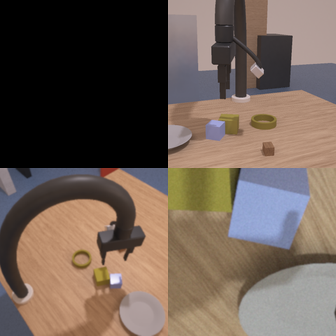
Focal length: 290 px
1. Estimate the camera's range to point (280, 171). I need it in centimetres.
21.0
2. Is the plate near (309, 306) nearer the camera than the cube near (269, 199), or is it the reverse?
cube
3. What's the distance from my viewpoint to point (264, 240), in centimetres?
22.1
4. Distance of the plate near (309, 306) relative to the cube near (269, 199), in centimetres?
18.2
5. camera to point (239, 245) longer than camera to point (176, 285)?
no
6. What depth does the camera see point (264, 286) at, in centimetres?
30.2
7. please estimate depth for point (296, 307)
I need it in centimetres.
34.2
